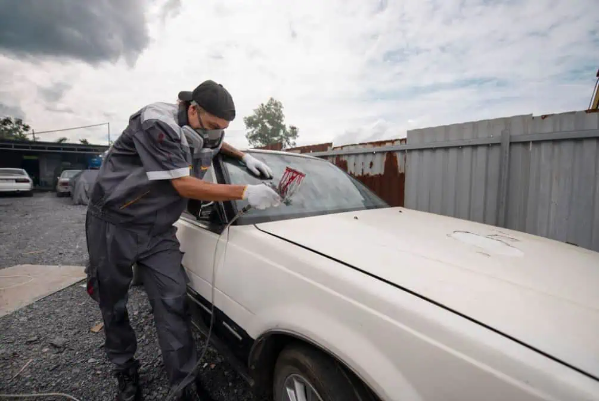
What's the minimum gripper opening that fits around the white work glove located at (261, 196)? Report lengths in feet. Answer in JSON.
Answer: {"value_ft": 0.4}
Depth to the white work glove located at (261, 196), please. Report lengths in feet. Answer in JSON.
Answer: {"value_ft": 5.5}
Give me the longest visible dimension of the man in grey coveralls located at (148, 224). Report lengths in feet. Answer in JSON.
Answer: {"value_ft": 5.2}
